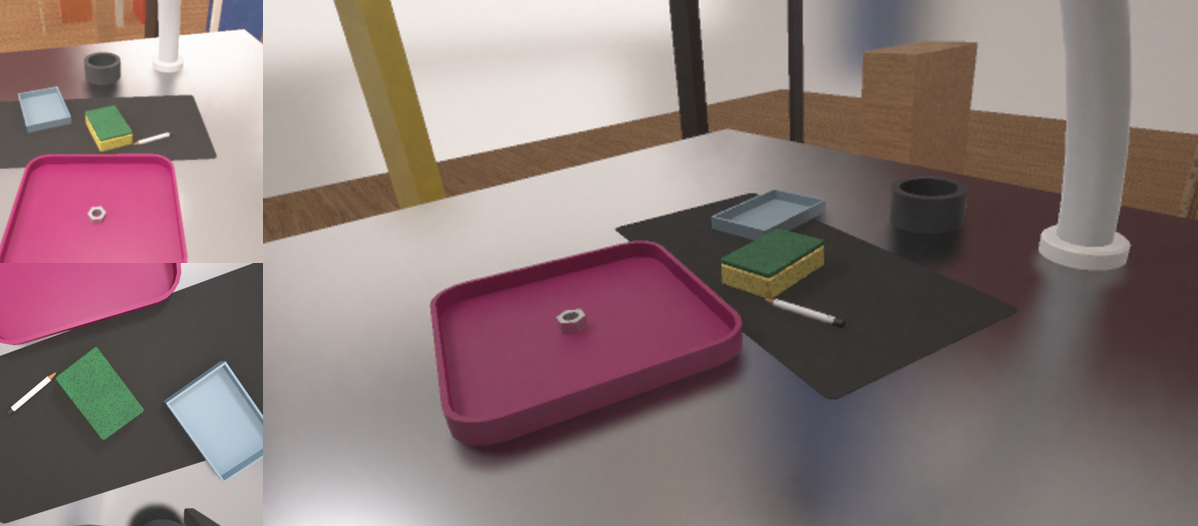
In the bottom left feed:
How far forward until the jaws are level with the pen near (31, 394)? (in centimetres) 30.1 centimetres
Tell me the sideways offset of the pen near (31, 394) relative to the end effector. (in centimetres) left by 8.4 centimetres
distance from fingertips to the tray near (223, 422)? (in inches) 13.9 inches
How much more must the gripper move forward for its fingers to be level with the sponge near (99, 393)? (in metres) 0.272 metres
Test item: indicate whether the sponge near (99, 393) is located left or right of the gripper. right
